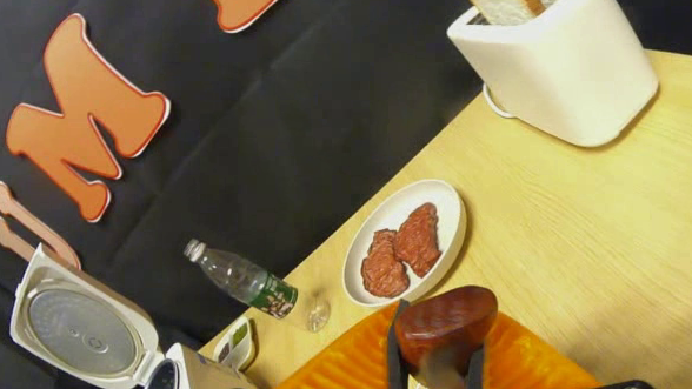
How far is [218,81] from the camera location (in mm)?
595

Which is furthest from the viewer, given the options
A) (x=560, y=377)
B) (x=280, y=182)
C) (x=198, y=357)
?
(x=280, y=182)

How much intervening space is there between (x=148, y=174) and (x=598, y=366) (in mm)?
737

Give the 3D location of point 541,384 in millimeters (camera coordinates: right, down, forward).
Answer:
(47, 62, 80)

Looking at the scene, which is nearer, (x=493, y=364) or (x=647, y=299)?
(x=493, y=364)

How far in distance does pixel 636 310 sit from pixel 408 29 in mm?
584

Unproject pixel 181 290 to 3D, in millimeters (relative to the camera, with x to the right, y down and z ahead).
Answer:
(-393, 265, 801)

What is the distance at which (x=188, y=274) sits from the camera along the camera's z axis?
77.7cm

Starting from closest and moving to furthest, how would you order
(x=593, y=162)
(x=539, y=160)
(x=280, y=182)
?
(x=593, y=162) < (x=539, y=160) < (x=280, y=182)

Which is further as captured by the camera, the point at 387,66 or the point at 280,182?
the point at 280,182

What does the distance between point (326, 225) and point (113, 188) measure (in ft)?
1.479

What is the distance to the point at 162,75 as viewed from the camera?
573mm

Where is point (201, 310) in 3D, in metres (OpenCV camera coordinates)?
(-0.363, 0.330, 0.839)

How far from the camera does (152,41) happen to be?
54.2cm

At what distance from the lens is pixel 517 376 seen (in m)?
0.086

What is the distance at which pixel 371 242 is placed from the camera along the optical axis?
54.6cm

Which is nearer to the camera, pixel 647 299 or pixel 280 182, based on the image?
pixel 647 299

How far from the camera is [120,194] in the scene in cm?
66.7

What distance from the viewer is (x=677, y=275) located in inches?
7.31

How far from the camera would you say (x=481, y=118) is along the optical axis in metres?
0.555

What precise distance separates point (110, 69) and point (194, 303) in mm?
600

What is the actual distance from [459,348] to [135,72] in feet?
2.229

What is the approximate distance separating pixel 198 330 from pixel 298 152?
0.625 m
